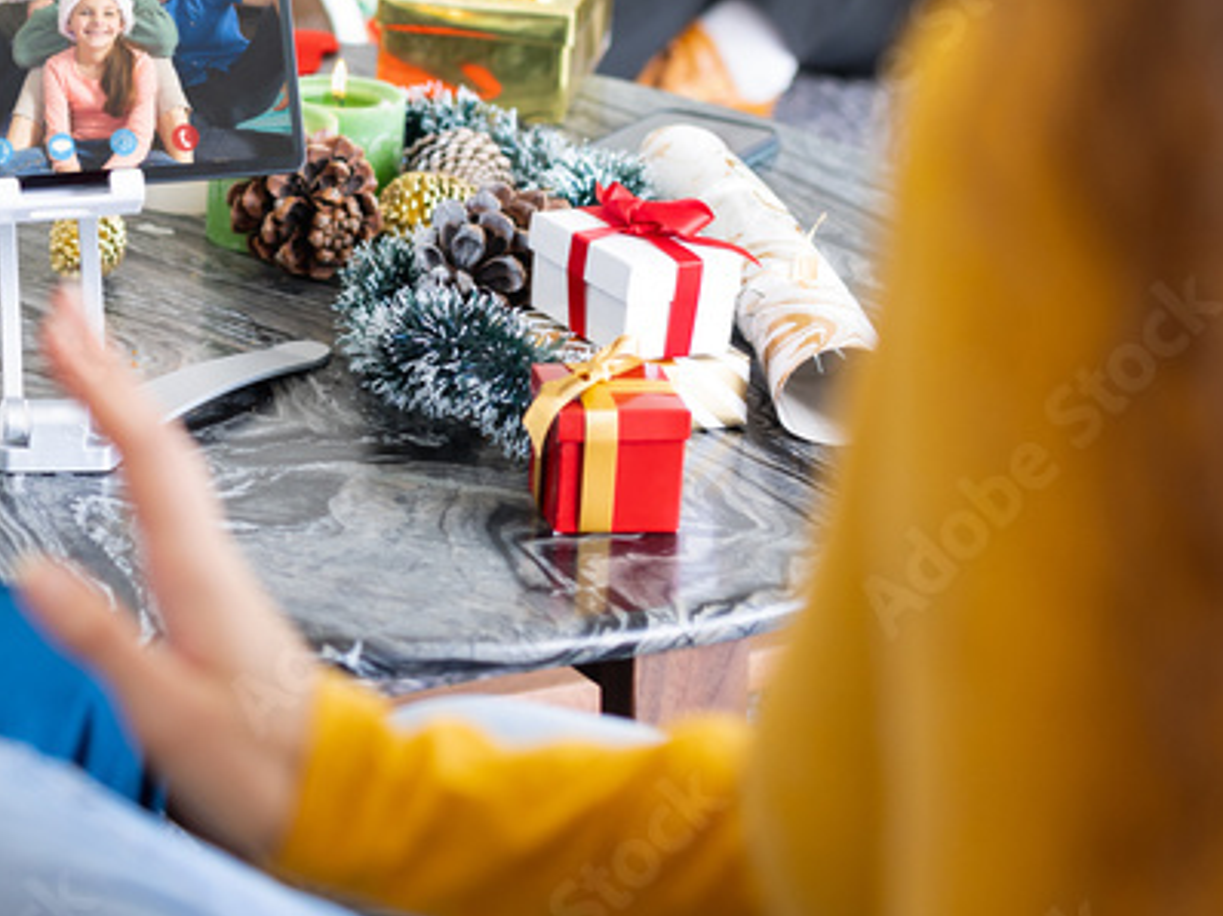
Input: Next, the distance between the surface at (434, 342) and the tablet stand at pixel (7, 210). Reply in plain English.
Output: The 3D distance between the surface at (434, 342) and the tablet stand at pixel (7, 210) comes to 0.8 ft.
Input: From the camera, how far is the tinsel garland at pixel (453, 321)? Reply in plain English.
Output: The camera sees the tinsel garland at pixel (453, 321) at a depth of 7.7 ft.
Input: Guess how far the tablet stand at pixel (7, 210) is from the lens. Reply in plain English.
Output: Judging by eye, the tablet stand at pixel (7, 210) is 7.6 ft from the camera.
